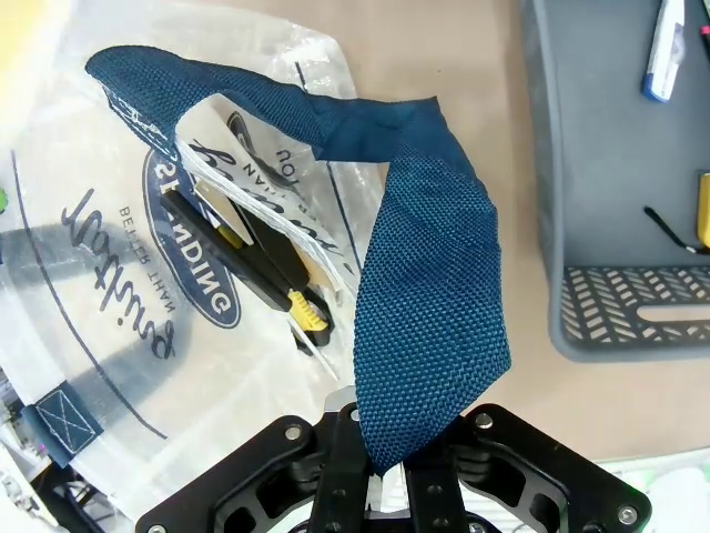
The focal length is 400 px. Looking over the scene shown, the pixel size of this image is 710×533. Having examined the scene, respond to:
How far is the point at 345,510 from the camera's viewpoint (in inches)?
2.89

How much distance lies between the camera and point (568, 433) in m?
0.354

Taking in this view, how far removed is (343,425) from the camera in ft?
0.334

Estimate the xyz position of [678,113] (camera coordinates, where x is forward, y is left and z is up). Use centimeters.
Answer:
(23.5, -27.0, 13.4)

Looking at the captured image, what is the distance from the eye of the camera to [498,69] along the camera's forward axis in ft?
0.941

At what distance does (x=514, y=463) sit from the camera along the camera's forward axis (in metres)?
0.087

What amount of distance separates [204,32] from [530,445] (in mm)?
413

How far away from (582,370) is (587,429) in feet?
0.247

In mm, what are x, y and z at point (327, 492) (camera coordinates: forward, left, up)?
(79, 6, -48)

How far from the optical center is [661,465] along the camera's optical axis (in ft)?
1.053

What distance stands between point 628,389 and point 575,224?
0.619 ft

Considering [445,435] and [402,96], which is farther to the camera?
[402,96]

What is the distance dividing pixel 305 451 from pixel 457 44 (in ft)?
1.051

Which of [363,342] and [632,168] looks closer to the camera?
[363,342]

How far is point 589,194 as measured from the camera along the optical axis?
0.278 meters

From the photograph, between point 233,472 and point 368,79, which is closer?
point 233,472

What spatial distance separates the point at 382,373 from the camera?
10.1 cm
